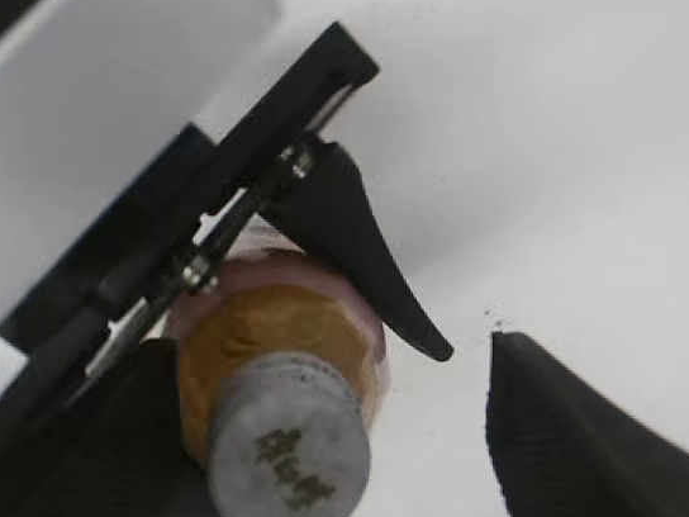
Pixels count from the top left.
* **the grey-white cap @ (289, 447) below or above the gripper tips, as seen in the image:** below
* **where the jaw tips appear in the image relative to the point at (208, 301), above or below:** below
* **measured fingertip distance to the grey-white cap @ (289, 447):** 2.3 cm
